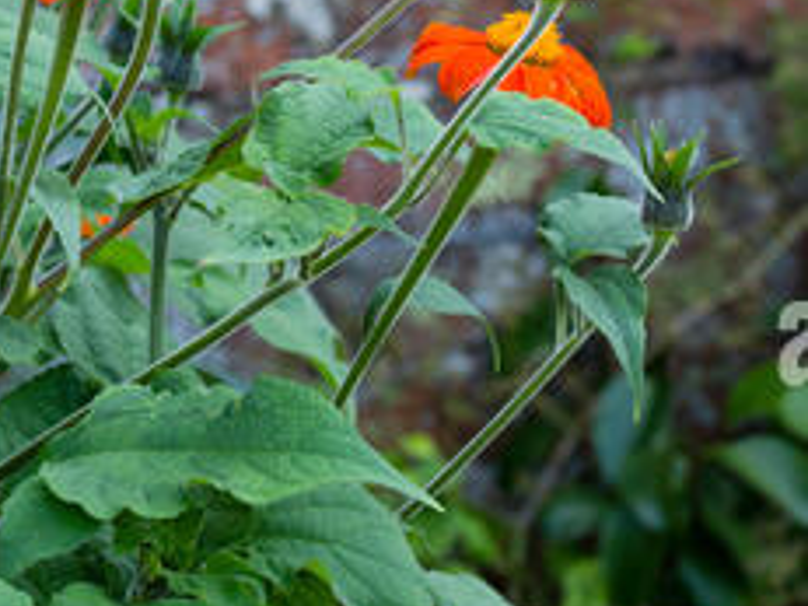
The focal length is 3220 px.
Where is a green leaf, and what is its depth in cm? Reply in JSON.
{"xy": [211, 450], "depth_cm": 95.5}
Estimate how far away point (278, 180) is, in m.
0.94
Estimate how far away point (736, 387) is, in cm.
201.8
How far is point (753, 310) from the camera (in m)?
2.03
